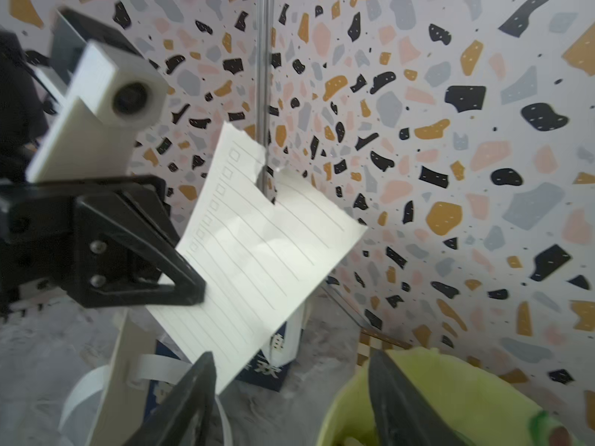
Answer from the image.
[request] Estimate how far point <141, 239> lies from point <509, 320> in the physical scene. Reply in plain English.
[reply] Between point <509, 320> and point <141, 239>, the distance is 21.2 inches.
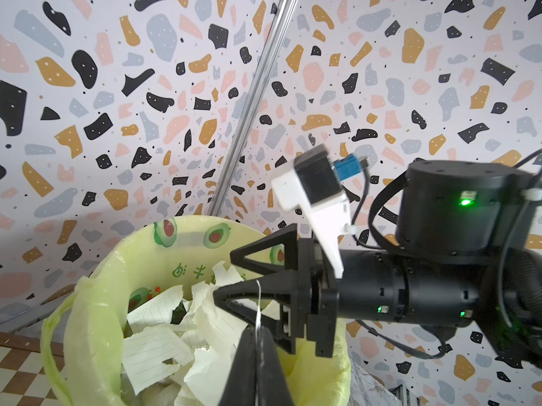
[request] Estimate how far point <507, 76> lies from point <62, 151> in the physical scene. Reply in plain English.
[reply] Between point <62, 151> and point <507, 76>, the distance is 30.2 inches.
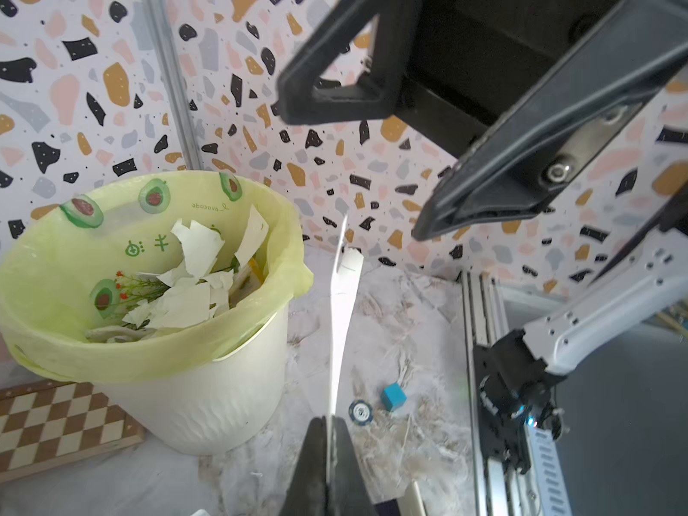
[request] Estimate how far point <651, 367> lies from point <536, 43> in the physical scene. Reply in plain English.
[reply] Between point <536, 43> and point <651, 367>, the distance is 31.1 inches.
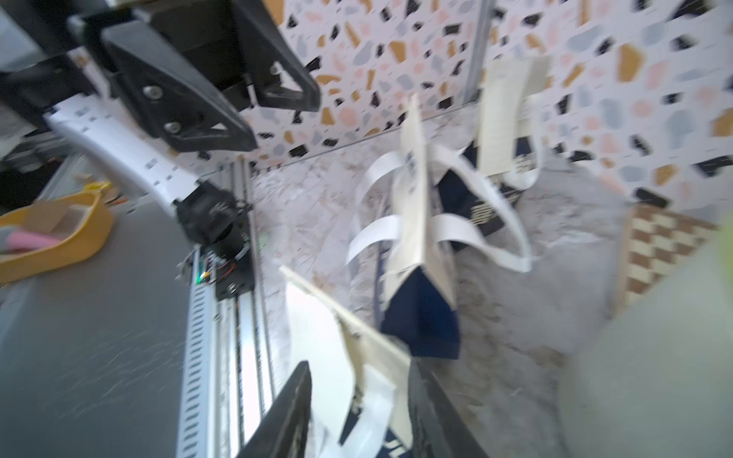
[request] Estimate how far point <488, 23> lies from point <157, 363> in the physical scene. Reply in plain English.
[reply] Between point <157, 363> and point <488, 23>, the distance is 40.4 inches.
